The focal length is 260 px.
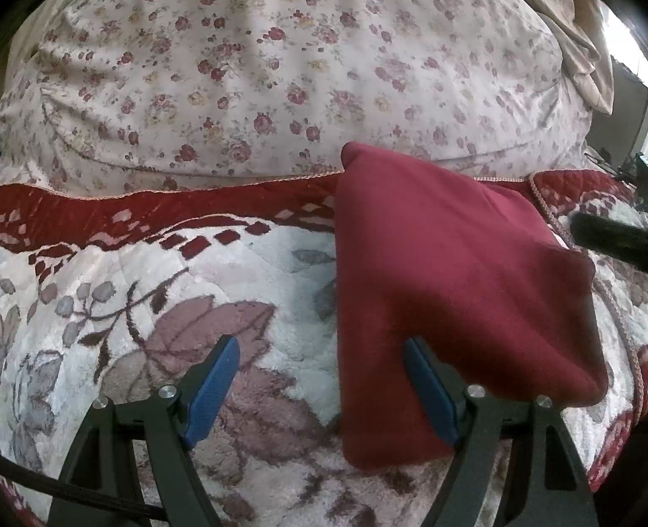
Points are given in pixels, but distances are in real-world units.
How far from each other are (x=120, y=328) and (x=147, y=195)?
0.765 ft

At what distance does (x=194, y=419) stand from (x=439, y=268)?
13.0 cm

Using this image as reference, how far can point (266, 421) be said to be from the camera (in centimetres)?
12.0

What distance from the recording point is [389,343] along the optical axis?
0.379ft

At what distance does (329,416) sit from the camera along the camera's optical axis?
0.409 feet

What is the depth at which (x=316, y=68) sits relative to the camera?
0.928ft

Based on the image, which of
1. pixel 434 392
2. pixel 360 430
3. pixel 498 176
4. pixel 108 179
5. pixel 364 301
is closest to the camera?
pixel 434 392

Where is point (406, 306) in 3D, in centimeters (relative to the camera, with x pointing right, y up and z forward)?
(4.1, -2.1, 12.1)

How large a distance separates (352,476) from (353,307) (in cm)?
9.5

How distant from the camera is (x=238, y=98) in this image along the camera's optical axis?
0.920 feet

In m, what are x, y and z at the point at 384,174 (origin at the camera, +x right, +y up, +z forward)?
(0.048, 0.071, 0.192)

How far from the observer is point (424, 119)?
0.328 m

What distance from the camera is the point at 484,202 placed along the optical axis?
0.180 meters

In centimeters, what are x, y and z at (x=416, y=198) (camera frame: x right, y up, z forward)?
(6.6, 4.6, 17.2)

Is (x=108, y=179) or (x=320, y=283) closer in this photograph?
(x=320, y=283)

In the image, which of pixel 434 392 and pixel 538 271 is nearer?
pixel 434 392

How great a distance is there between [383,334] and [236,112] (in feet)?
1.060

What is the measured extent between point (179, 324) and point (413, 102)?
404 millimetres

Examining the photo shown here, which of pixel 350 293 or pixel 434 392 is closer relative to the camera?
pixel 434 392

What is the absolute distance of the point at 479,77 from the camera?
13.01 inches

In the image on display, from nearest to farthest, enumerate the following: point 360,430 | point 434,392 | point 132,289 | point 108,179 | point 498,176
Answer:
point 434,392
point 360,430
point 132,289
point 108,179
point 498,176

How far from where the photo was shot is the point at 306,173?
0.344 m

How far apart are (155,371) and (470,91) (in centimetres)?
56.6
